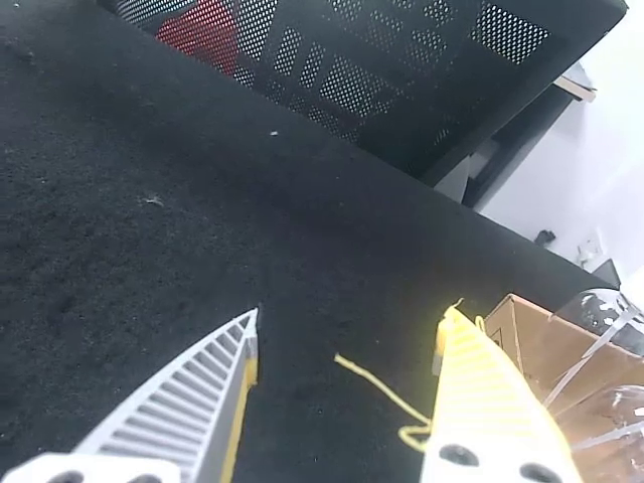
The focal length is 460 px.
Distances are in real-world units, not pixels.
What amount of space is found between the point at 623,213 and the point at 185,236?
1572mm

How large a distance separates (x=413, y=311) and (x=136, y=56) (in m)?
0.348

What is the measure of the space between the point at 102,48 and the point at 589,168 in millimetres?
1681

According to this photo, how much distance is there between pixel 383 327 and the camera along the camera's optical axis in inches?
12.29

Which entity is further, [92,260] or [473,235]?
[473,235]

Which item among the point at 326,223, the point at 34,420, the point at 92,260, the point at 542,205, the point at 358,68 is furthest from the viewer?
the point at 542,205

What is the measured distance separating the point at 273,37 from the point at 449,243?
30.9cm

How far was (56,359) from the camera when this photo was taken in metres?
0.218

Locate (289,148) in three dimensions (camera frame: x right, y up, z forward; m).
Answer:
(-0.019, 0.082, 0.428)

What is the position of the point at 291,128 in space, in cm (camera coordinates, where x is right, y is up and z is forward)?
(-1.8, 10.7, 45.7)

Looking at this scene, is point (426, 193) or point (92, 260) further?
point (426, 193)

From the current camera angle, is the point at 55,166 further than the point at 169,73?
No

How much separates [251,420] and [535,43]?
1.325 ft

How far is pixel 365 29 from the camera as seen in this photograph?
19.09 inches

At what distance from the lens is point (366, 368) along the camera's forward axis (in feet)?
0.929

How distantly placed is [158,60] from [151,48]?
23 mm

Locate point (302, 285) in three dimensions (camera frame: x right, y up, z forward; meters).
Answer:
(-0.005, -0.034, 0.312)

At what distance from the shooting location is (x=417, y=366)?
0.299 m

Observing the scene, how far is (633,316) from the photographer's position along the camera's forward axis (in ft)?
0.667

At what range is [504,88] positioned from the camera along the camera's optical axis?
0.459 metres

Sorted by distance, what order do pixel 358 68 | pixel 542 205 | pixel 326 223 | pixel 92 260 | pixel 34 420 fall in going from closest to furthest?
pixel 34 420 < pixel 92 260 < pixel 326 223 < pixel 358 68 < pixel 542 205

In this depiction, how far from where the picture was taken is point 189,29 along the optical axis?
55.4cm

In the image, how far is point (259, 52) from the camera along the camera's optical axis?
0.546 meters
